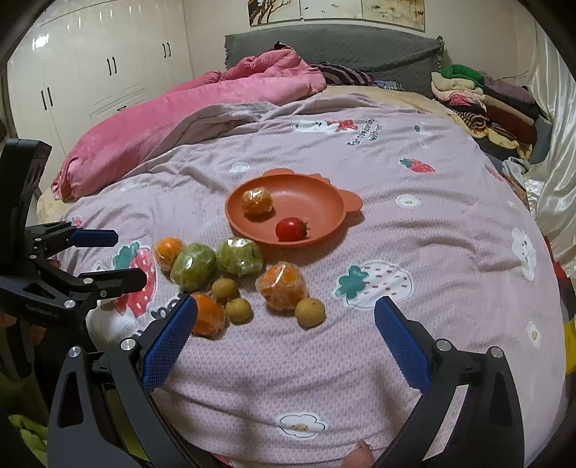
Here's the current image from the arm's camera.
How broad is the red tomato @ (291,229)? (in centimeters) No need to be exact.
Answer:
3 cm
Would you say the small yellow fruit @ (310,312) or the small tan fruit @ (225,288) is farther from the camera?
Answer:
The small tan fruit
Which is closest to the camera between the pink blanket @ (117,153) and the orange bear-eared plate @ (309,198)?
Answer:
The orange bear-eared plate
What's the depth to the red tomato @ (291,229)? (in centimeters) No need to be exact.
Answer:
23 cm
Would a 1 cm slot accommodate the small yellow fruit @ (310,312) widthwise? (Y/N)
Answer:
N
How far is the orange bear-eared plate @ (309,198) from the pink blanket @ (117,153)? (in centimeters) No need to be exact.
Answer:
45 cm
